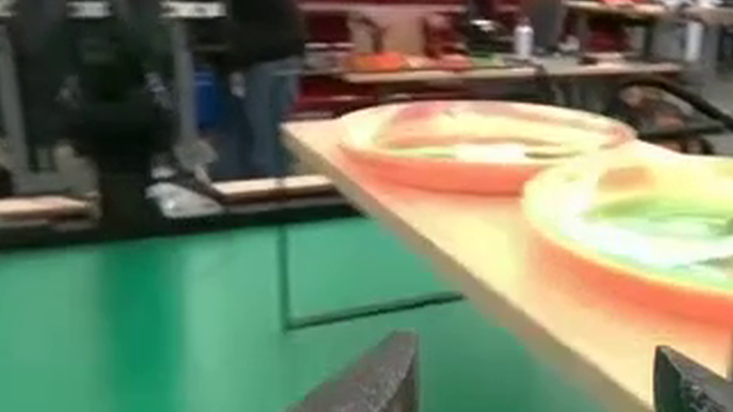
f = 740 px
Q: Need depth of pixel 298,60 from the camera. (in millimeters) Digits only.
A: 2762
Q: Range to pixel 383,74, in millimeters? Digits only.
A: 2890
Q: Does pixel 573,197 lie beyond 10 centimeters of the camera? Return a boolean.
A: true
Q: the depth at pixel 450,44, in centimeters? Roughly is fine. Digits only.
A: 342
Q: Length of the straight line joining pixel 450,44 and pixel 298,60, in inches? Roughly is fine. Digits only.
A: 37
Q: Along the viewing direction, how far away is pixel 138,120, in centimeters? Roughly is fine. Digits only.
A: 67
